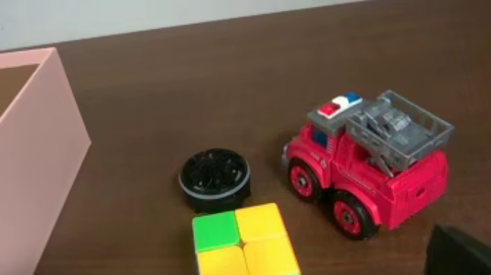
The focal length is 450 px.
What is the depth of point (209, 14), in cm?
63.7
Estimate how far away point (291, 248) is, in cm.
23.1
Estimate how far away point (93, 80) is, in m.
0.533
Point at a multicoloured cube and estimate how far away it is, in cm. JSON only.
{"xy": [249, 270], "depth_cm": 22.6}
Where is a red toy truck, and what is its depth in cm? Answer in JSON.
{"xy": [363, 154], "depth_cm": 27.5}
